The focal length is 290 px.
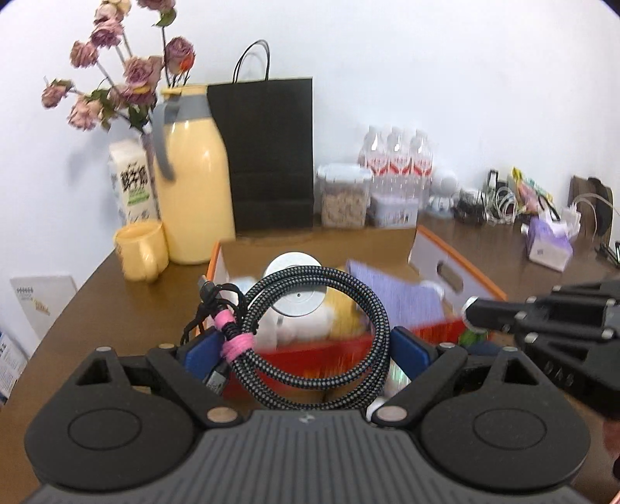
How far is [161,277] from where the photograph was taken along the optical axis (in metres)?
0.451

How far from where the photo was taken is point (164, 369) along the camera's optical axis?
7.6cm

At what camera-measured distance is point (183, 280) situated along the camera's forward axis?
1.458 feet

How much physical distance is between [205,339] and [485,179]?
0.906 m

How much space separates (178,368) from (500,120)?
3.154 feet

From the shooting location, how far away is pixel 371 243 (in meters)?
0.456

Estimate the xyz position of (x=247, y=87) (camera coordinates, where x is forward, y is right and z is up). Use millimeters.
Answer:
(501, -123, 346)

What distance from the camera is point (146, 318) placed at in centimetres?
35.6

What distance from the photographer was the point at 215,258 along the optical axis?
1.192 ft

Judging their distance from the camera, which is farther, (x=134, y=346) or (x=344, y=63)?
(x=344, y=63)

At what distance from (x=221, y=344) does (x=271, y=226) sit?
509 mm

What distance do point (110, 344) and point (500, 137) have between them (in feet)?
3.435

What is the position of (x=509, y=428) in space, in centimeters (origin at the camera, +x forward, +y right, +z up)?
(4.4, 4.5, -3.8)

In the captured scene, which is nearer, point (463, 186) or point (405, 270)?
point (405, 270)

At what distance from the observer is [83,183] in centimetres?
62.0

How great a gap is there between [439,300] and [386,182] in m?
0.394

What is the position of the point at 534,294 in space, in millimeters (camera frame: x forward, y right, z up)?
(391, 395, -62)

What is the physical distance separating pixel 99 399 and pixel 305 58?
0.723 m

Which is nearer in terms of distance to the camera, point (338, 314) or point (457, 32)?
point (338, 314)

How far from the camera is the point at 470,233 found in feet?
2.031

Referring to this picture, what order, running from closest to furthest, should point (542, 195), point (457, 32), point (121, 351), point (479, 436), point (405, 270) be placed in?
1. point (479, 436)
2. point (121, 351)
3. point (405, 270)
4. point (457, 32)
5. point (542, 195)

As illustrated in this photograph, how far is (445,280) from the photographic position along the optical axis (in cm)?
39.1

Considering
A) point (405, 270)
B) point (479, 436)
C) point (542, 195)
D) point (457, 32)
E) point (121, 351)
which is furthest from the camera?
point (542, 195)
